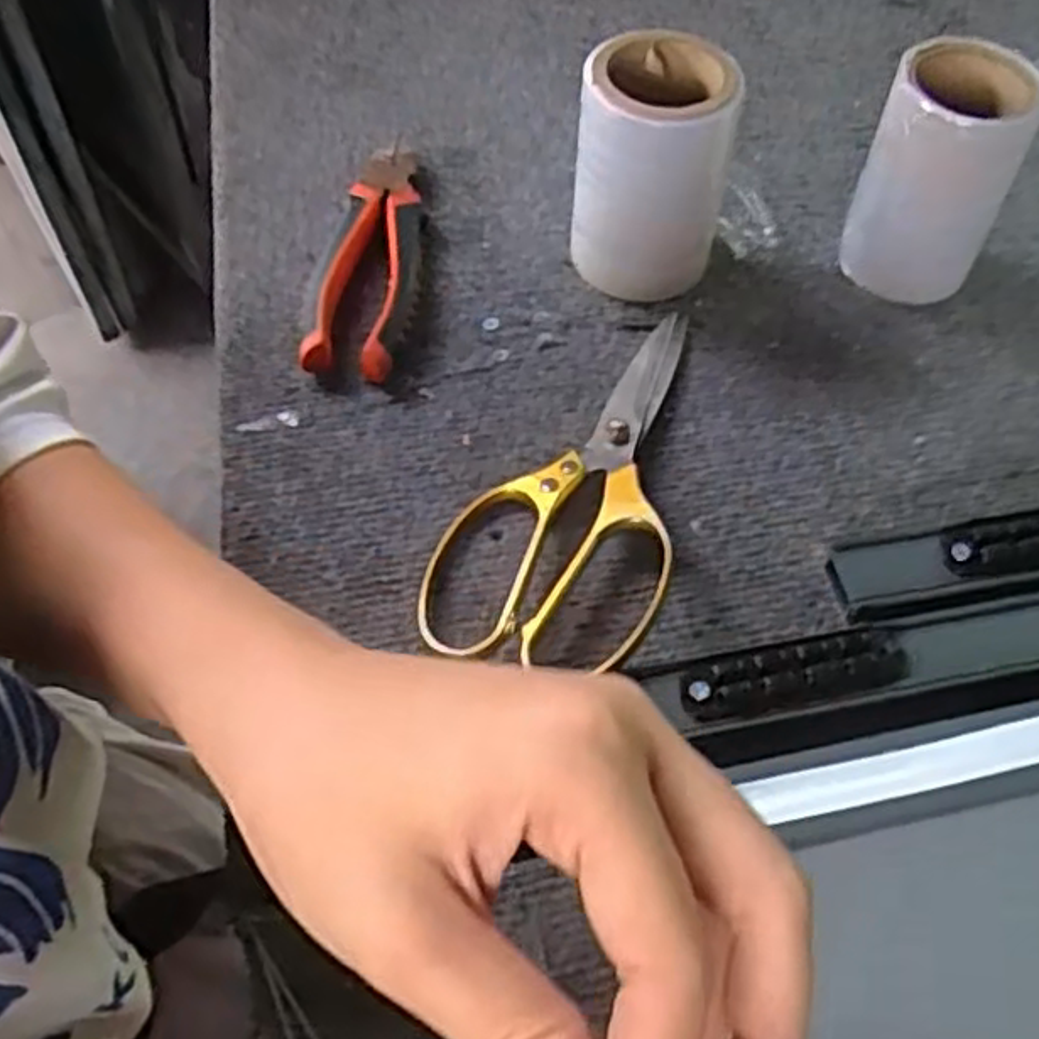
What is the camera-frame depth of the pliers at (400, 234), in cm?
48.5
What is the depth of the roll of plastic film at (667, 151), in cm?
47.0
